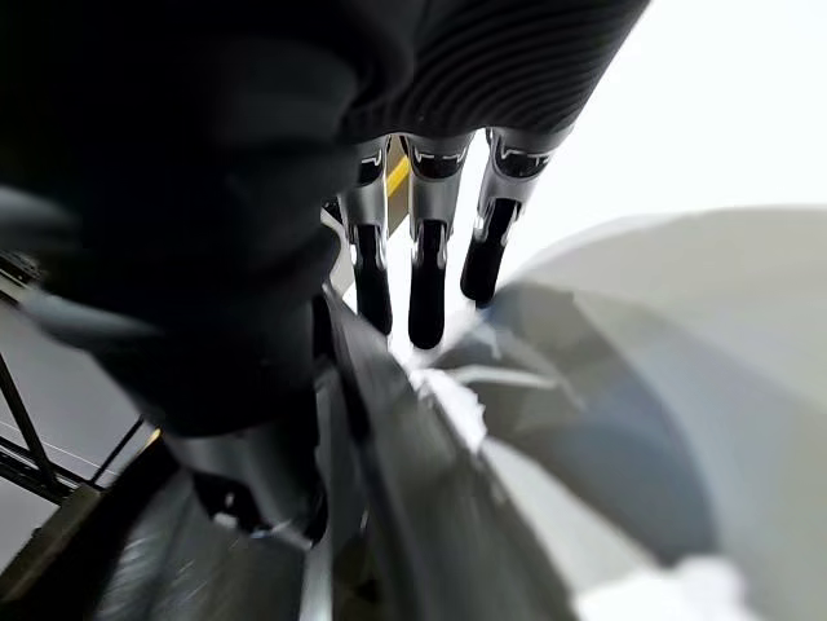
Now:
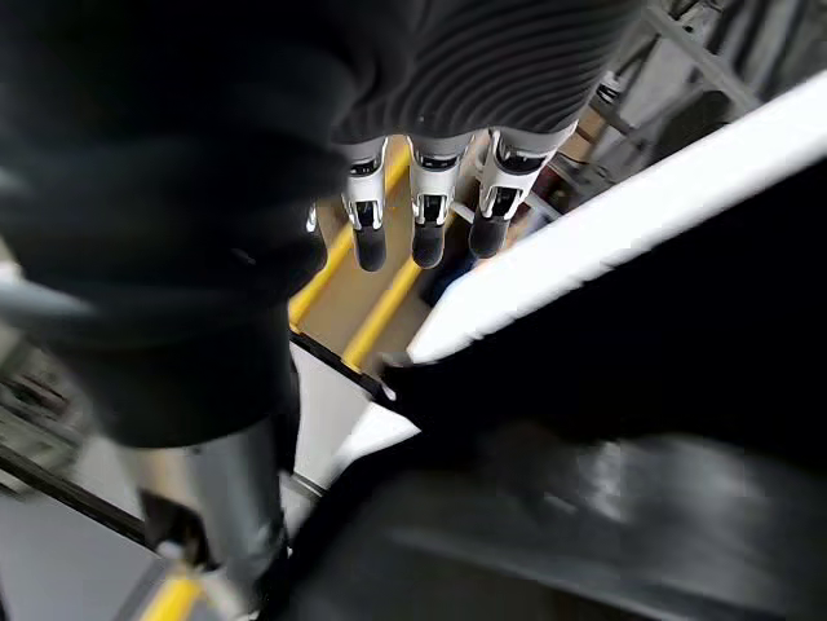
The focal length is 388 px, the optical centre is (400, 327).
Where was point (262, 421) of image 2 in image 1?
on the gripper
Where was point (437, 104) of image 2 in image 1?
on the gripper
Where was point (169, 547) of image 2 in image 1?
on the gripper
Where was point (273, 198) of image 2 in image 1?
on the gripper
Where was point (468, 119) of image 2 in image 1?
on the gripper
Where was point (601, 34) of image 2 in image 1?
on the gripper
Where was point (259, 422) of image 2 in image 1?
on the gripper
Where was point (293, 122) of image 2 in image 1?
on the gripper
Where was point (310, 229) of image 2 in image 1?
on the gripper
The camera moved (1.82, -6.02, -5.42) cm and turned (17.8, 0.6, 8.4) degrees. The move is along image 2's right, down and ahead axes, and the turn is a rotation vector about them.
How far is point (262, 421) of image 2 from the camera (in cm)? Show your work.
Same point in image 1: it moves with the camera, so can't triangulate
Depth ≈ 6.5 cm
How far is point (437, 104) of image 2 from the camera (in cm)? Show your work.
Same point in image 1: it moves with the camera, so can't triangulate
Depth ≈ 6.7 cm
